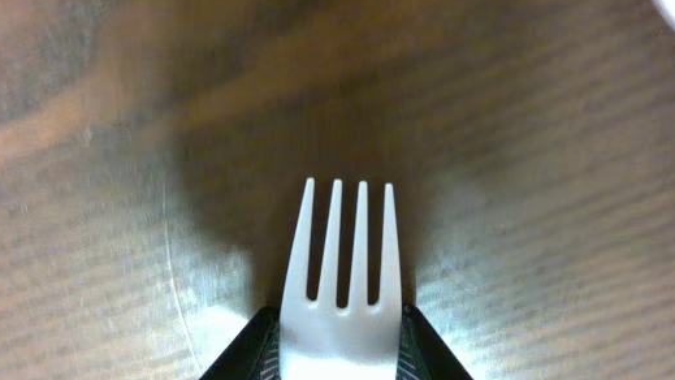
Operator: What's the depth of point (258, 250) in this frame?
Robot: 0.091 metres
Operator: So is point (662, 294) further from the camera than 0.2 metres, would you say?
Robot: No
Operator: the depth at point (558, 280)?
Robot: 0.092 metres
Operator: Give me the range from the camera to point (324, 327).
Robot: 0.095 metres
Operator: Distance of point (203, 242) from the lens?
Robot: 0.090 metres
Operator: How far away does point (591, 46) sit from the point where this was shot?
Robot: 0.074 metres
